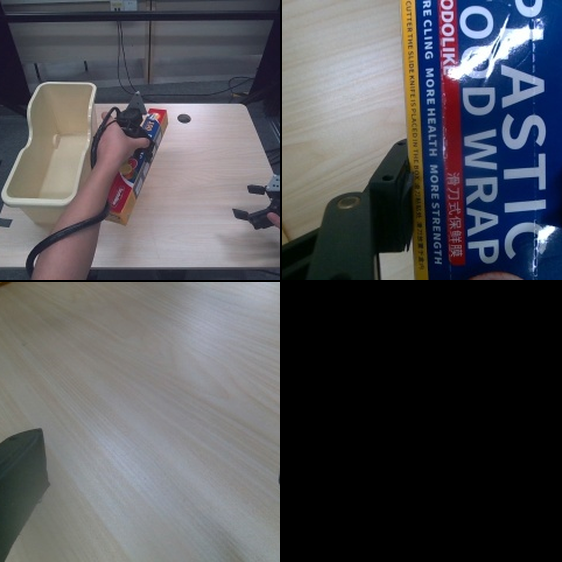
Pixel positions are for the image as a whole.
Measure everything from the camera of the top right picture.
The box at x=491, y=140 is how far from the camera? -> approximately 7.9 centimetres
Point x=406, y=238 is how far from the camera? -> approximately 8.0 centimetres
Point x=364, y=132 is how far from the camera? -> approximately 23.8 centimetres
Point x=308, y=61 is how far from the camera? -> approximately 22.6 centimetres
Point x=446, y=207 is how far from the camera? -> approximately 8.2 centimetres
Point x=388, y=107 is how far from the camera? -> approximately 23.7 centimetres
